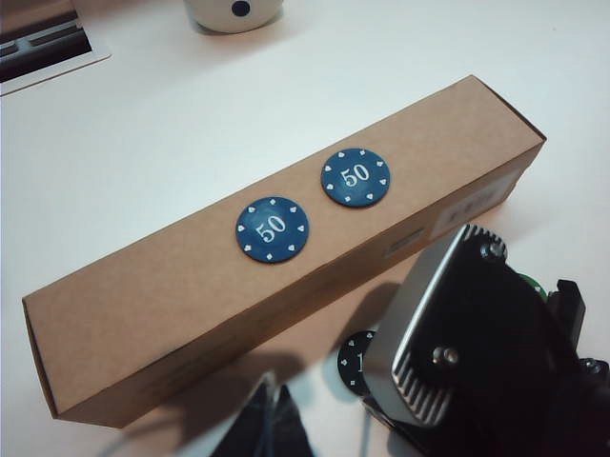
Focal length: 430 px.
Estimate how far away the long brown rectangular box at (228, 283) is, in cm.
22.6
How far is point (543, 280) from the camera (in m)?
0.285
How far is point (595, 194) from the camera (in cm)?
31.4
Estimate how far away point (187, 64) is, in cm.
37.7
